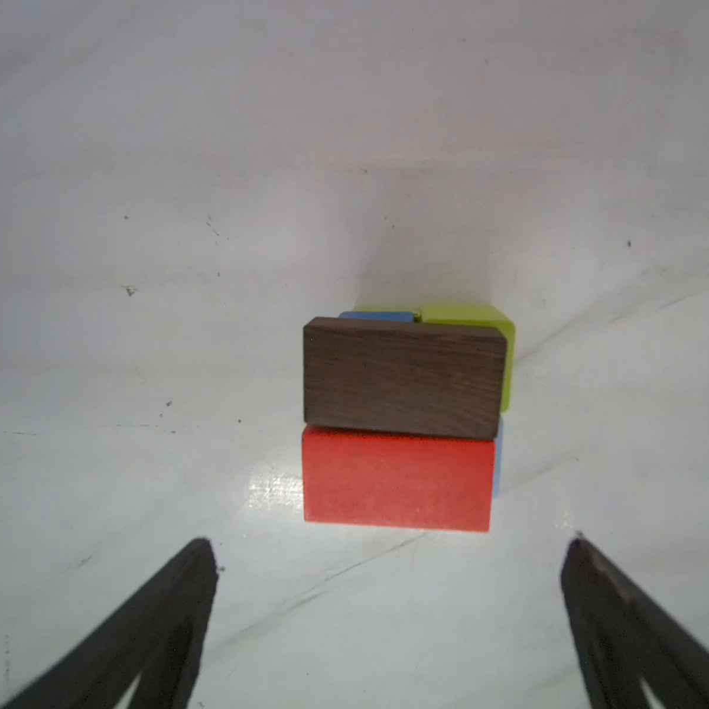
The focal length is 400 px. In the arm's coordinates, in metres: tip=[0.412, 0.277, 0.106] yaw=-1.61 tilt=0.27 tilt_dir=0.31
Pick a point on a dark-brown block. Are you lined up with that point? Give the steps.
Dark-brown block: at (397, 377)
Spot straight below the gripper: (392, 483)
Error right in the picture: about 0.002 m
Error up in the picture: about 0.033 m
Picture right, in the arm's axes = (cos(yaw), sin(yaw)) = (cos(-1.61), sin(-1.61)) = (-0.039, -0.999)
Picture up, in the arm's axes = (-sin(yaw), cos(yaw)) = (0.999, -0.039)
Move = error right * picture right + error up * picture up = 0.002 * (-0.039, -0.999) + 0.033 * (0.999, -0.039) = (0.033, -0.003) m
New position = tip + move = (0.412, 0.277) + (0.033, -0.003) = (0.445, 0.274) m
Distance to move = sqrt(0.033^2 + (-0.003)^2) = 0.033 m
Lined up (within 0.02 m)? 0.033 >= 0.02, so no
